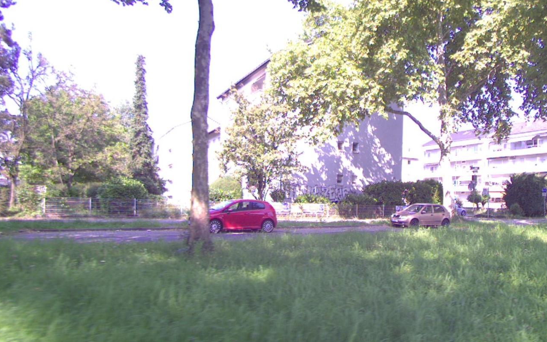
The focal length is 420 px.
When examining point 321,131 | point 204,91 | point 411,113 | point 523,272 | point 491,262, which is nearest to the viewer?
point 523,272

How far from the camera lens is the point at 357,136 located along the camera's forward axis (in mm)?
36892

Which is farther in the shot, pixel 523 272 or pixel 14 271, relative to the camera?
pixel 523 272

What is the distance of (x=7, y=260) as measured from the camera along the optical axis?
614cm

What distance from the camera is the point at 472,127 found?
1355 inches

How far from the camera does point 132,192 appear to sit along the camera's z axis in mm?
24214

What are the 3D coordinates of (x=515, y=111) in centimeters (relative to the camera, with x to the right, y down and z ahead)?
(1996, -475, 3341)

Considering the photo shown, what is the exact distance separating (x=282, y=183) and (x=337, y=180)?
17.6 feet

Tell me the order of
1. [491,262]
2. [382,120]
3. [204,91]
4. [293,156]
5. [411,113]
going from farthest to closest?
[382,120] > [293,156] > [411,113] > [204,91] > [491,262]

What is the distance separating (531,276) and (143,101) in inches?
1866

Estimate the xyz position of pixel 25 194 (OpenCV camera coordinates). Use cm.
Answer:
(-1215, 118, 2215)

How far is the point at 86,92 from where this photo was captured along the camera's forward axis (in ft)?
80.8

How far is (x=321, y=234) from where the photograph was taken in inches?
392

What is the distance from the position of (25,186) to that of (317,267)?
2083 cm

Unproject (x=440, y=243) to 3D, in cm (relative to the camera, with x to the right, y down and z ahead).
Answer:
(350, 146, 848)

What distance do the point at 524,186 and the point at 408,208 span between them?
23.9 m

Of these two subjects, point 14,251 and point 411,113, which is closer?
point 14,251

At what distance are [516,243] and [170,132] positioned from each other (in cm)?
7453

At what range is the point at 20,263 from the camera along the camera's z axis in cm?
592

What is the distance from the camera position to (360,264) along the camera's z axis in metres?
6.44

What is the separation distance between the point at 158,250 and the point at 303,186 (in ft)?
91.0

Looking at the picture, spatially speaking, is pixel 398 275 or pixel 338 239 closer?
pixel 398 275

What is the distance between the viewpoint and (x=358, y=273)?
5.73m
